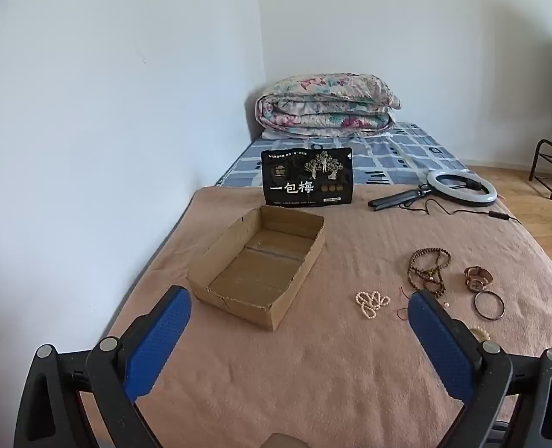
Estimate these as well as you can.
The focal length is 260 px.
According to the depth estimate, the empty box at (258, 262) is 0.52 m from the camera.
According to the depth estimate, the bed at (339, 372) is 0.32 m from the camera.
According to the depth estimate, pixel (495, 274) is 0.39 m from the camera.
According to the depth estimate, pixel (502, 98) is 1.26 m from the camera.
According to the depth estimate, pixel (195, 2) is 0.62 m from the camera.
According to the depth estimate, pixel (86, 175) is 0.39 m from the camera.
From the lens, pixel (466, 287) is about 0.39 m away.
